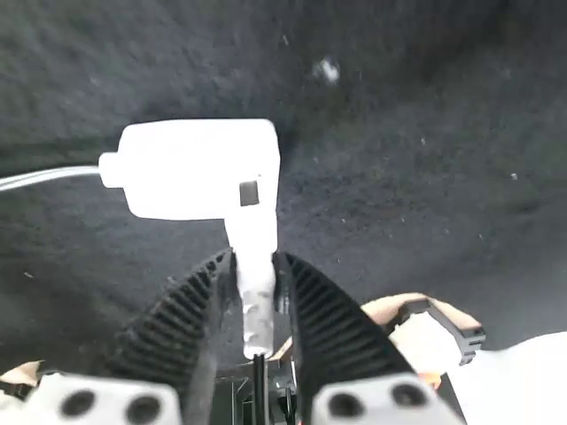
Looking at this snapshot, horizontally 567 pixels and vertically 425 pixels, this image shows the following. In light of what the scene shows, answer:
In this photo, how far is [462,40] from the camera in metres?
0.117

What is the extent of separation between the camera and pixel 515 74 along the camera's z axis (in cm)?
12.6

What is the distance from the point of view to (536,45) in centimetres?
12.0

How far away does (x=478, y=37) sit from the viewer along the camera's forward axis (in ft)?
0.382

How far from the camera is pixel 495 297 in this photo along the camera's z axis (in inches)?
8.78

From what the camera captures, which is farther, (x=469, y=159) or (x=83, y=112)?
(x=469, y=159)

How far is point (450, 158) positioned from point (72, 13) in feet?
0.422

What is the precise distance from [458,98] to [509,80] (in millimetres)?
16

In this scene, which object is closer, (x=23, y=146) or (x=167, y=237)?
(x=23, y=146)

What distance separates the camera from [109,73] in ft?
0.380

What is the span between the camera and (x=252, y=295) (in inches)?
4.86

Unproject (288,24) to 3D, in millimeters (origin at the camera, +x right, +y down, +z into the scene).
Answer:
(3, -50, 110)

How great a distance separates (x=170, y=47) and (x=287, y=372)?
0.231m

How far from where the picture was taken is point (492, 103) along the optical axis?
5.24 inches

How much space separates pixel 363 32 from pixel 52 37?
84 mm

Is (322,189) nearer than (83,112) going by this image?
No

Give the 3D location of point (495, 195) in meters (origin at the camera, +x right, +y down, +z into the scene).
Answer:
(0.088, -0.005, 0.165)

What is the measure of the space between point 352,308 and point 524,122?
0.094 metres

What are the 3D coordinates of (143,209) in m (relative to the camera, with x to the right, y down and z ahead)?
(-0.044, 0.001, 0.133)

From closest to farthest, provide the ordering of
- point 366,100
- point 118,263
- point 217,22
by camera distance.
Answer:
point 217,22, point 366,100, point 118,263

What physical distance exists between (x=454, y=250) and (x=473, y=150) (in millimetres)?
60

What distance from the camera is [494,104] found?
13.3cm

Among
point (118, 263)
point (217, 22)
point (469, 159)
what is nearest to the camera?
point (217, 22)
